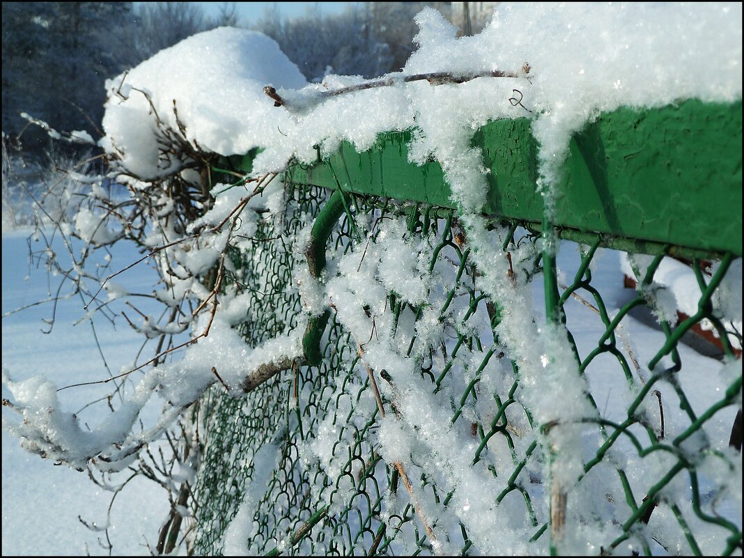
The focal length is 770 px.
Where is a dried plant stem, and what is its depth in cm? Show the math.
Position in the image: (400, 79)
Endpoints: (268, 95), (529, 68)
Apparent span = sqrt((529 - 268)^2 + (95 - 68)^2) = 262 px
Real span ≈ 19.3 cm
Distance = focal length * real span / apparent span = 770 * 19.3 / 262 = 56.7 cm
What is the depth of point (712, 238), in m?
0.422
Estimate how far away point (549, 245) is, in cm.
51.5
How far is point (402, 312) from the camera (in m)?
0.784
